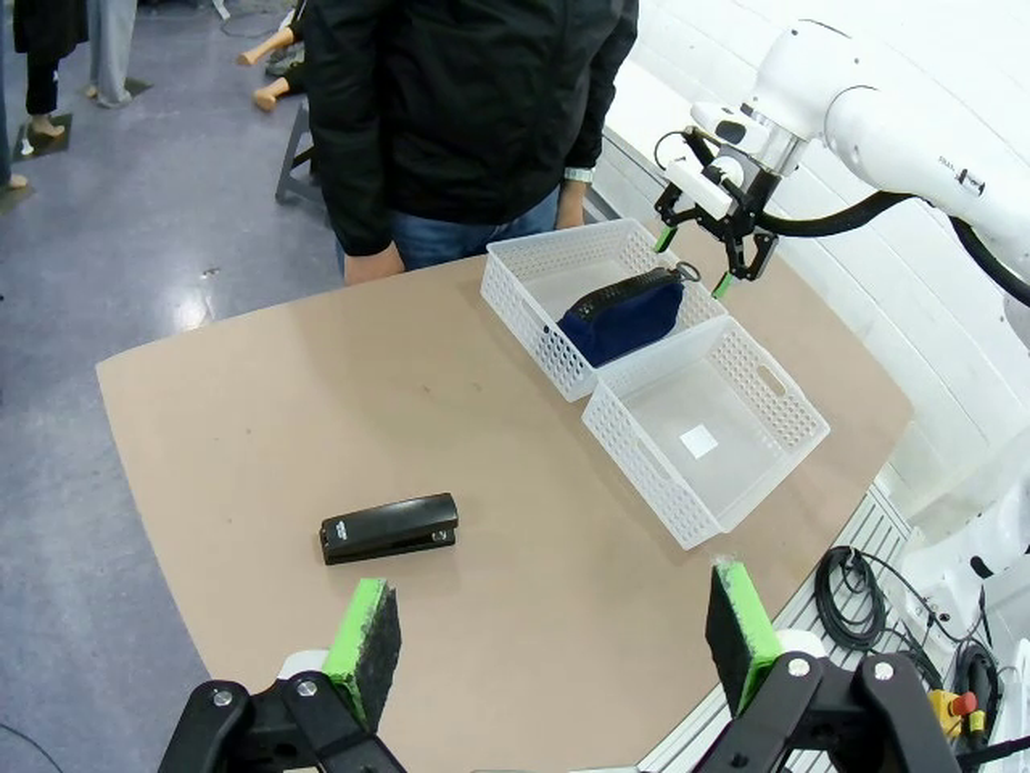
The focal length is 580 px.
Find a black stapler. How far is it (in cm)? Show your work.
Location: (416, 524)
Edge pixels: (320, 541), (458, 517)
Size in the image = sqrt((458 - 320)^2 + (541 - 517)^2) = 140 px
True size ≈ 11.7 cm
Distance = focal length * true size / size in the image = 580 * 11.7 / 140 = 48.5 cm
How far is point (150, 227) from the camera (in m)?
1.712
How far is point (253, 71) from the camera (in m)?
2.523
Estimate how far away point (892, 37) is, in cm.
125.3
